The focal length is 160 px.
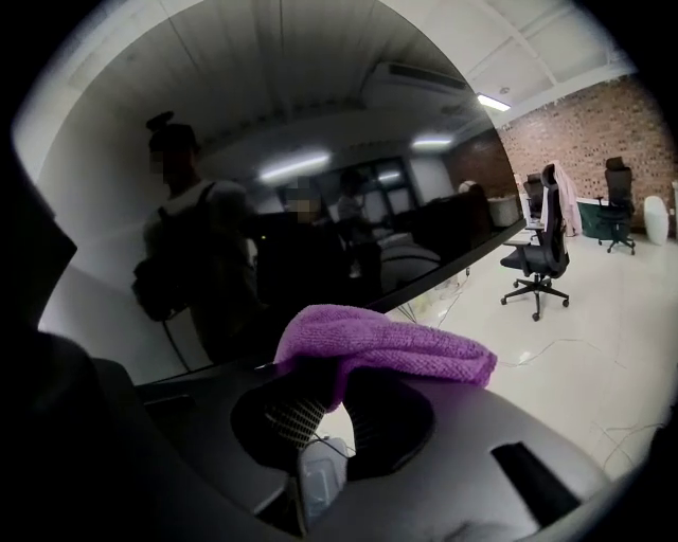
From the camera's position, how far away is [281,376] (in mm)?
73

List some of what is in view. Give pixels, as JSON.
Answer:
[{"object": "purple cloth", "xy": [387, 344]}]

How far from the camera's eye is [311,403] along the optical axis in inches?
3.07
